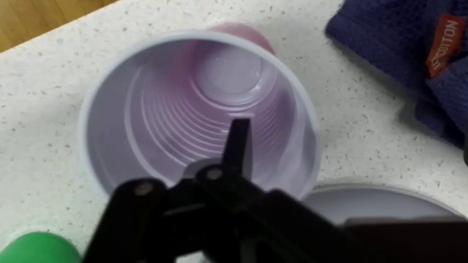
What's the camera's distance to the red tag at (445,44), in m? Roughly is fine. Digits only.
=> 0.21
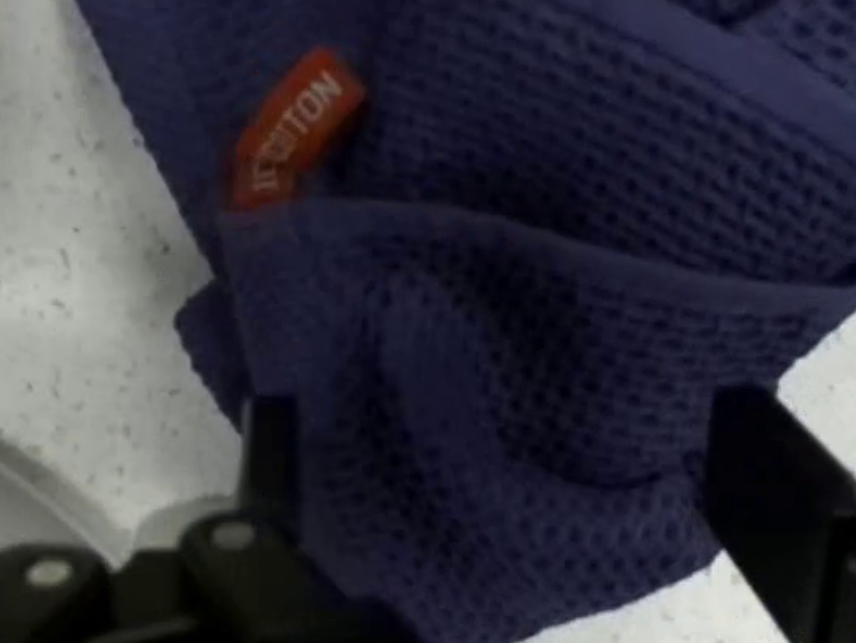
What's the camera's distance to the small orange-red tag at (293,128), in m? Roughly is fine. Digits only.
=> 0.20
